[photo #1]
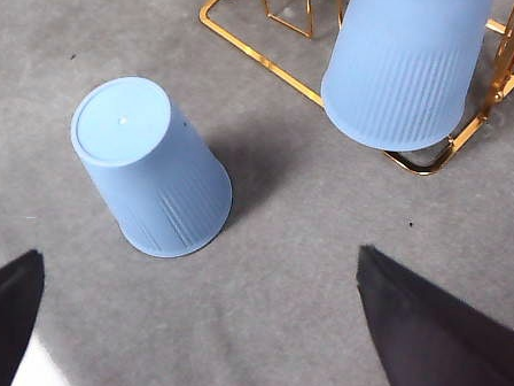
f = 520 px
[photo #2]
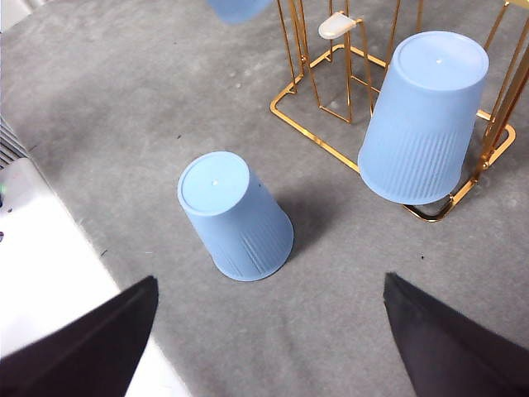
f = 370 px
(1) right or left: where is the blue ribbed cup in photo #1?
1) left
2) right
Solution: 2)
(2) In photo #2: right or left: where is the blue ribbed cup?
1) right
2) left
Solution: 1)
